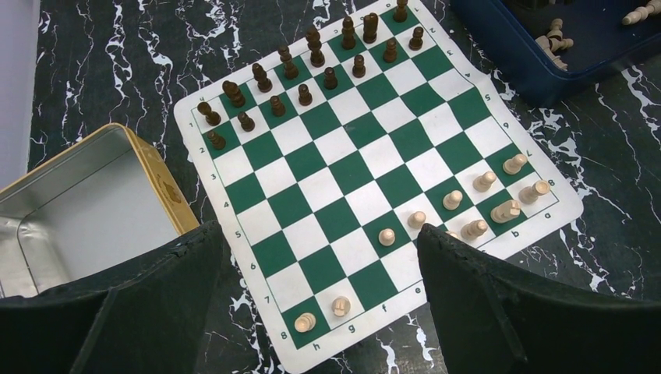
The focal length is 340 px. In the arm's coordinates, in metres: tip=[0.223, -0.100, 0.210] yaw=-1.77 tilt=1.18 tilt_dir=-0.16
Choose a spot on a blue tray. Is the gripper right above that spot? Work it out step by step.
Blue tray: pixel (489, 15)
Going straight down, the gripper lands at: (339, 266)
Offset right in the image ≈ 0.166 m
Offset up in the image ≈ 0.258 m
Image right, in the arm's axes = (cos(yaw), sin(yaw)) = (cos(-1.77), sin(-1.77)) = (-0.198, -0.980)
Image up, in the arm's axes = (-sin(yaw), cos(yaw)) = (0.980, -0.198)
Move = offset right * image right + offset up * image up = 0.166 * (-0.198, -0.980) + 0.258 * (0.980, -0.198) = (0.220, -0.214) m
New position = tip + move = (0.223, -0.100) + (0.220, -0.214) = (0.443, -0.314) m
Length of the move = sqrt(0.220^2 + (-0.214)^2) = 0.307 m
Lined up (within 0.02 m)? 0.307 >= 0.02, so no
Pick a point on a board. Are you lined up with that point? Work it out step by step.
Board: pixel (317, 179)
Going straight down, the gripper lands at: (339, 266)
Offset right in the image ≈ -0.022 m
Offset up in the image ≈ 0.092 m
Image right, in the arm's axes = (cos(yaw), sin(yaw)) = (cos(-1.77), sin(-1.77)) = (-0.198, -0.980)
Image up, in the arm's axes = (-sin(yaw), cos(yaw)) = (0.980, -0.198)
Move = offset right * image right + offset up * image up = -0.022 * (-0.198, -0.980) + 0.092 * (0.980, -0.198) = (0.095, 0.003) m
New position = tip + move = (0.223, -0.100) + (0.095, 0.003) = (0.318, -0.097) m
Length of the move = sqrt(0.095^2 + 0.003^2) = 0.095 m
Lined up (within 0.02 m)? 0.095 >= 0.02, so no
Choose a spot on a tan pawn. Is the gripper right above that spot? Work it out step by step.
Tan pawn: pixel (538, 190)
Going straight down, the gripper lands at: (339, 266)
Offset right in the image ≈ 0.186 m
Offset up in the image ≈ 0.064 m
Image right, in the arm's axes = (cos(yaw), sin(yaw)) = (cos(-1.77), sin(-1.77)) = (-0.198, -0.980)
Image up, in the arm's axes = (-sin(yaw), cos(yaw)) = (0.980, -0.198)
Move = offset right * image right + offset up * image up = 0.186 * (-0.198, -0.980) + 0.064 * (0.980, -0.198) = (0.026, -0.195) m
New position = tip + move = (0.223, -0.100) + (0.026, -0.195) = (0.249, -0.295) m
Length of the move = sqrt(0.026^2 + (-0.195)^2) = 0.197 m
Lined up (within 0.02 m)? 0.197 >= 0.02, so no
